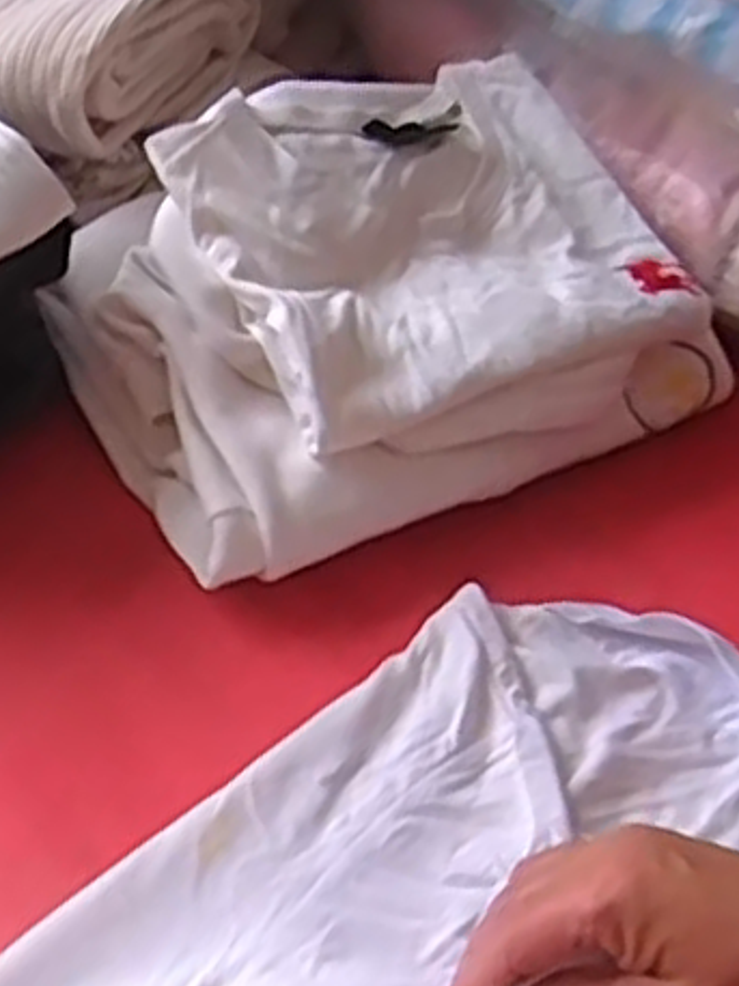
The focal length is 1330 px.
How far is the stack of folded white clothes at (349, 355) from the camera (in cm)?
71.1
